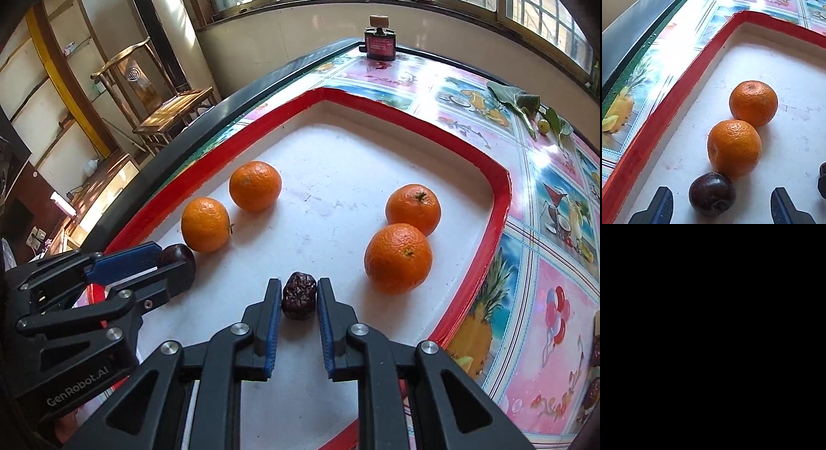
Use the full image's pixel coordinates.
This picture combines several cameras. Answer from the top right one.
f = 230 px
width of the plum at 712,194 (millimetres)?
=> 26 millimetres.
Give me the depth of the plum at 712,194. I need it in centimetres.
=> 12 centimetres.
